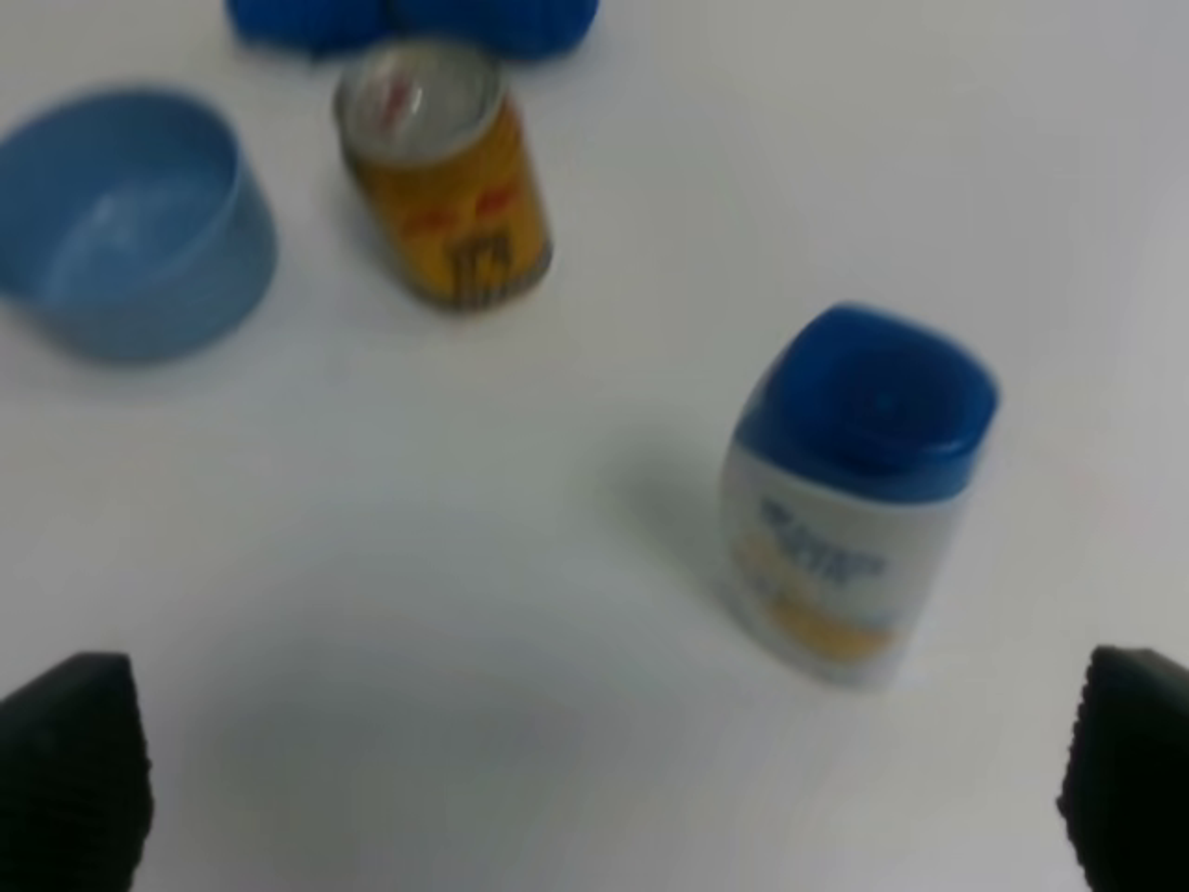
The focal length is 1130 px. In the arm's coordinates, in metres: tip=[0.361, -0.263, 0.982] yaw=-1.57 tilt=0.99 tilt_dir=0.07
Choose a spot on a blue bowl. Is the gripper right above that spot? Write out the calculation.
Blue bowl: at (130, 222)
Going straight down, the gripper lands: below the picture
Error right in the picture ≈ -0.217 m
Error up in the picture ≈ 0.316 m
Picture right, in the arm's axes = (cos(yaw), sin(yaw)) = (cos(-1.57), sin(-1.57)) = (0.001, -1.000)
Picture up, in the arm's axes = (-sin(yaw), cos(yaw)) = (1.000, 0.001)
Move = error right * picture right + error up * picture up = -0.217 * (0.001, -1.000) + 0.316 * (1.000, 0.001) = (0.316, 0.217) m
New position = tip + move = (0.361, -0.263) + (0.316, 0.217) = (0.677, -0.046) m
Distance to move = sqrt(0.316^2 + 0.217^2) = 0.383 m
Lined up (within 0.02 m)? 0.383 >= 0.02, so no
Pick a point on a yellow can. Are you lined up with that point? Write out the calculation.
Yellow can: at (443, 171)
Going straight down, the gripper lands: below the picture
Error right in the picture ≈ -0.063 m
Error up in the picture ≈ 0.251 m
Picture right, in the arm's axes = (cos(yaw), sin(yaw)) = (cos(-1.57), sin(-1.57)) = (0.001, -1.000)
Picture up, in the arm's axes = (-sin(yaw), cos(yaw)) = (1.000, 0.001)
Move = error right * picture right + error up * picture up = -0.063 * (0.001, -1.000) + 0.251 * (1.000, 0.001) = (0.251, 0.063) m
New position = tip + move = (0.361, -0.263) + (0.251, 0.063) = (0.612, -0.200) m
Distance to move = sqrt(0.251^2 + 0.063^2) = 0.259 m
Lined up (within 0.02 m)? 0.259 >= 0.02, so no
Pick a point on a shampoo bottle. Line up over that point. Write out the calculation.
Shampoo bottle: at (855, 491)
Going straight down, the gripper lands: below the picture
Error right in the picture ≈ 0.046 m
Error up in the picture ≈ 0.082 m
Picture right, in the arm's axes = (cos(yaw), sin(yaw)) = (cos(-1.57), sin(-1.57)) = (0.001, -1.000)
Picture up, in the arm's axes = (-sin(yaw), cos(yaw)) = (1.000, 0.001)
Move = error right * picture right + error up * picture up = 0.046 * (0.001, -1.000) + 0.082 * (1.000, 0.001) = (0.082, -0.046) m
New position = tip + move = (0.361, -0.263) + (0.082, -0.046) = (0.443, -0.309) m
Distance to move = sqrt(0.082^2 + (-0.046)^2) = 0.094 m
Lined up to begin with (within 0.02 m)? 0.094 >= 0.02, so no
